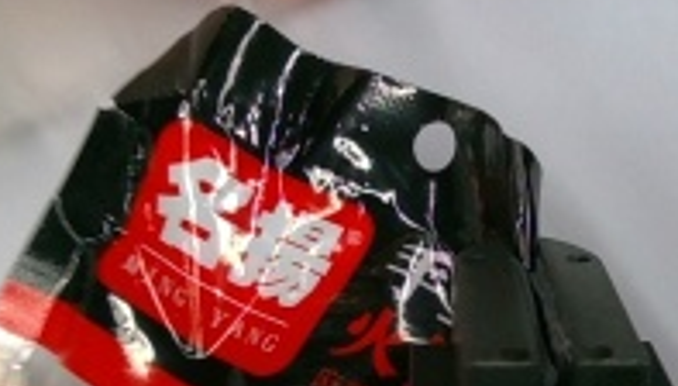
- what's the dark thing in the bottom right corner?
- It looks like the black fingers of the gripper.
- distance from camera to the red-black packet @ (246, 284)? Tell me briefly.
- 10.9 cm, roughly.
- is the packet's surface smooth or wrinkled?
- It's wrinkled, with shiny creases across it.
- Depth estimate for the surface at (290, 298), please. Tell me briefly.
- Close to 10.8 cm.
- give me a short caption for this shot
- A glossy black packet with a red logo and white Chinese characters, in front of a pale grey background.
